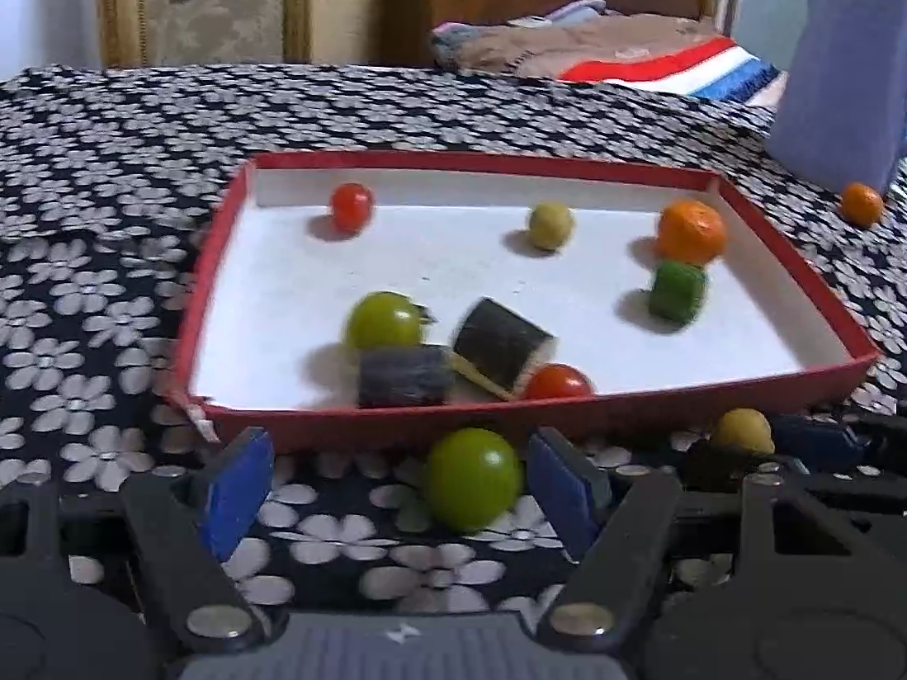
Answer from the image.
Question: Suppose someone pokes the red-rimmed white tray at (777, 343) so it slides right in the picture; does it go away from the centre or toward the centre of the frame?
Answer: away from the centre

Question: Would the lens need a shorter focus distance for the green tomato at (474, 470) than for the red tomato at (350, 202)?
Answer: yes

